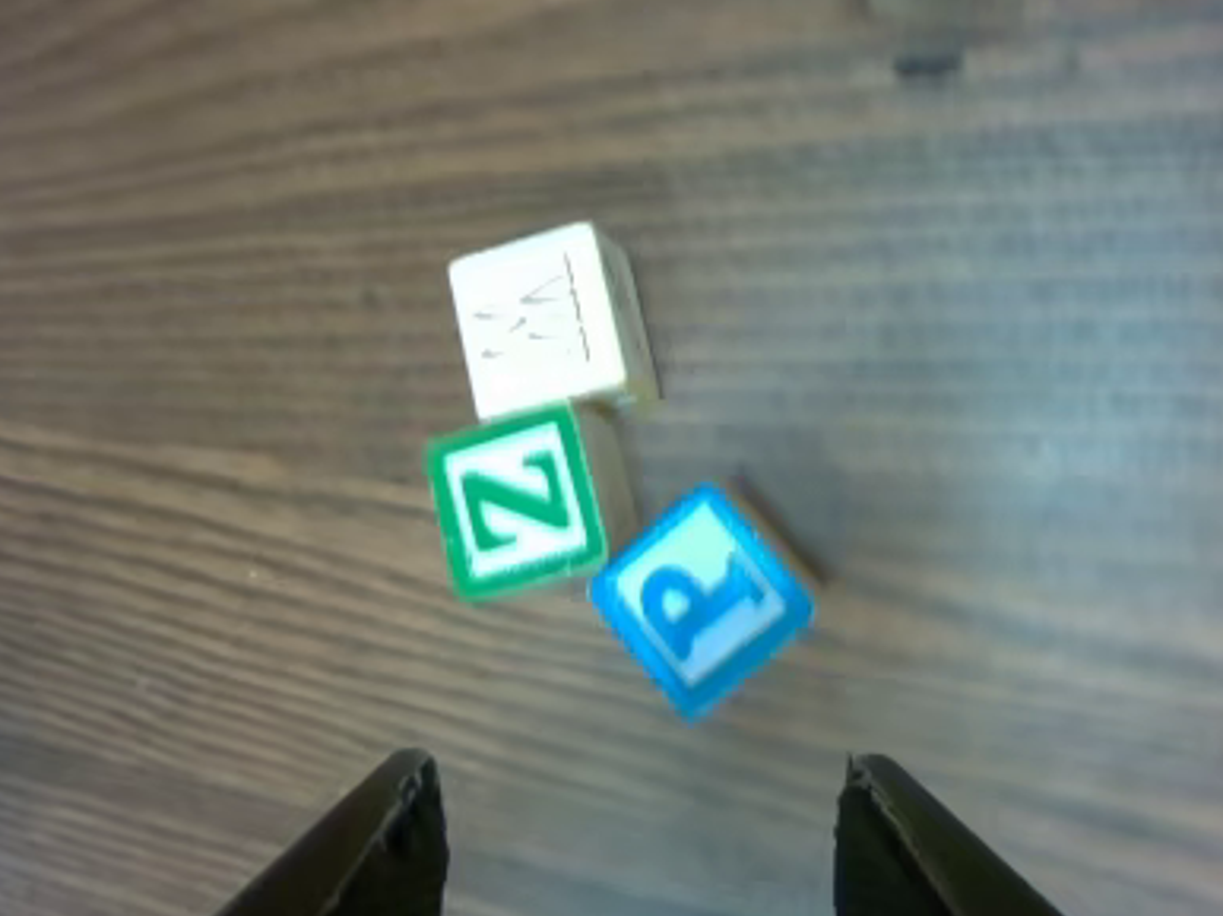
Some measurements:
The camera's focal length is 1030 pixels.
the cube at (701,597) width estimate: 3cm
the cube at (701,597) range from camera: 18cm
